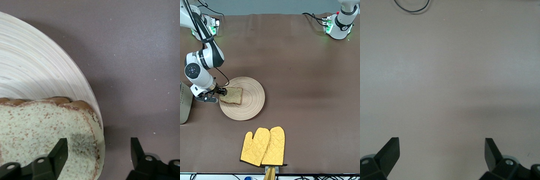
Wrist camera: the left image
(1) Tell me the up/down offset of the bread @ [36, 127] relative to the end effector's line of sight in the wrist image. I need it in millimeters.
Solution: Up: 14 mm
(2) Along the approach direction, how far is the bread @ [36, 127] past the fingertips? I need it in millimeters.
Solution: 13 mm
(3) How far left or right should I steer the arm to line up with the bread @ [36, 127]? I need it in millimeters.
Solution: Left: 76 mm
